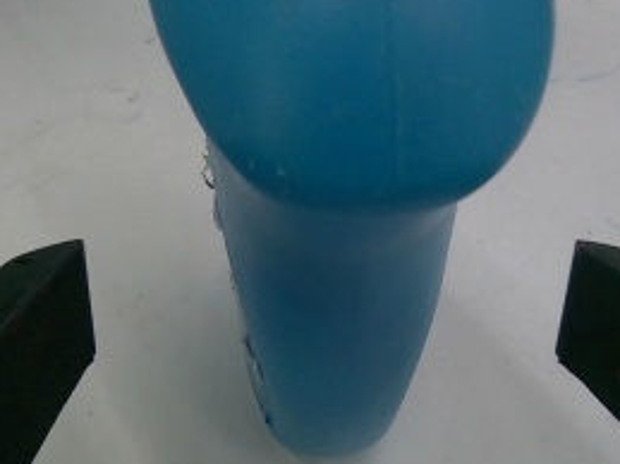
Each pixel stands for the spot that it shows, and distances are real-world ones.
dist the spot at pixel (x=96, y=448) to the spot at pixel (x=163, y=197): 11.2 centimeters
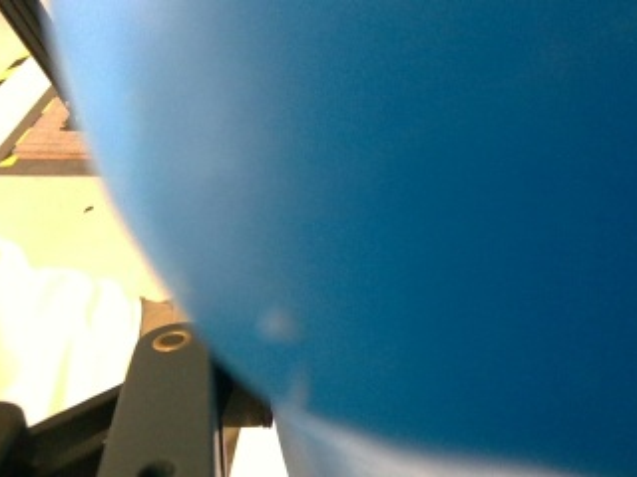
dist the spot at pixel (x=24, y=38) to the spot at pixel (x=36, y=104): 36.5 centimeters
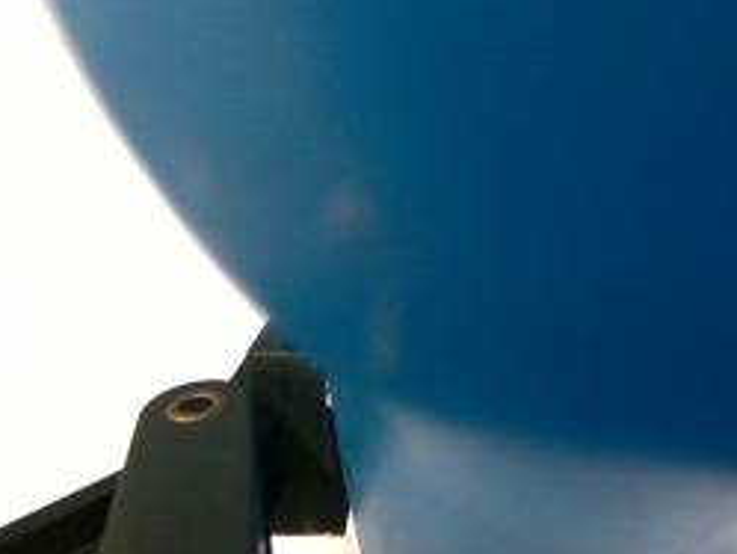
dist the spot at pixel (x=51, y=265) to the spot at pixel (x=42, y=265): 0.3 centimeters
